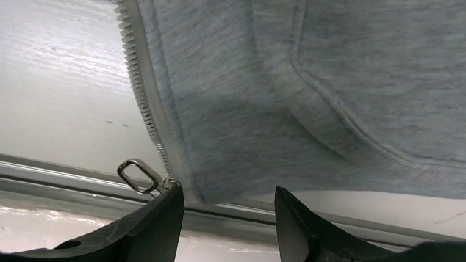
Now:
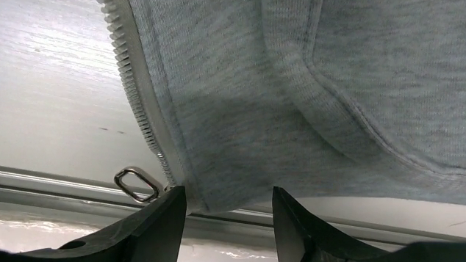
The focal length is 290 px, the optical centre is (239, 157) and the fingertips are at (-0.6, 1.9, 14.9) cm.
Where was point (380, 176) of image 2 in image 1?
[362, 168]
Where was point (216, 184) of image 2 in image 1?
[212, 176]
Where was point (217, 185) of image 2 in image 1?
[213, 177]
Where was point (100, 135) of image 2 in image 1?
[105, 128]
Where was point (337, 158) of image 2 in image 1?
[322, 151]
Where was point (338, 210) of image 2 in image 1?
[324, 204]
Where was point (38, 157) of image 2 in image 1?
[46, 149]
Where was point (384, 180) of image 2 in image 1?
[365, 172]
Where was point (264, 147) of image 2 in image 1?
[256, 141]
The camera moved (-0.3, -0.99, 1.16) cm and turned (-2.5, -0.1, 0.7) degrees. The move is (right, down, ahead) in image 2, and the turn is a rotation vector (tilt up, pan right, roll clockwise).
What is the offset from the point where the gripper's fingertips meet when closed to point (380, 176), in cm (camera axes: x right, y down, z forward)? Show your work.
Match in image 1: (362, 168)
Lens distortion: small
With the camera's turn undone = (362, 168) rotated by (2.5, 0.1, -0.7) degrees = (363, 154)
Disparity in y = 154 - 176 = -22 px
Pixels from centre = 154 - 157 = -3 px
Depth = (focal length * move down - pixels from centre * move ahead) / disparity = (290 * (-0.99) - (-3) * 1.16) / (-22) = (-287.1 - (-3.48)) / (-22) = -283.62 / (-22) = 12.9 cm
Right of the camera = (x - centre x) * depth / focal length = (380 - 239) * 12.9 / 290 = 6.3 cm
Down from the camera = (y - centre y) * depth / focal length = (176 - 157) * 12.9 / 290 = 0.8 cm
Offset = (right, down, depth) - fingertips = (6.3, 0.8, 12.9) - (-0.6, 1.9, 14.9) = (6.9, -1.1, -2.0) cm
Would the fingertips close on that exact spot? no
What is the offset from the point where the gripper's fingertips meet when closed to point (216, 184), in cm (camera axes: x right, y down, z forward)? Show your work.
Match in image 1: (212, 176)
Lens distortion: small
With the camera's turn undone = (212, 176) rotated by (2.5, 0.1, -0.7) degrees = (213, 164)
Disparity in y = 164 - 184 = -20 px
Pixels from centre = 164 - 157 = 7 px
Depth = (focal length * move down - pixels from centre * move ahead) / disparity = (290 * (-0.99) - 7 * 1.16) / (-20) = (-287.1 - 8.12) / (-20) = -295.22 / (-20) = 14.8 cm
Right of the camera = (x - centre x) * depth / focal length = (216 - 239) * 14.8 / 290 = -1.2 cm
Down from the camera = (y - centre y) * depth / focal length = (184 - 157) * 14.8 / 290 = 1.4 cm
Offset = (right, down, depth) - fingertips = (-1.2, 1.4, 14.8) - (-0.6, 1.9, 14.9) = (-0.6, -0.5, -0.1) cm
Would the fingertips close on that exact spot? yes
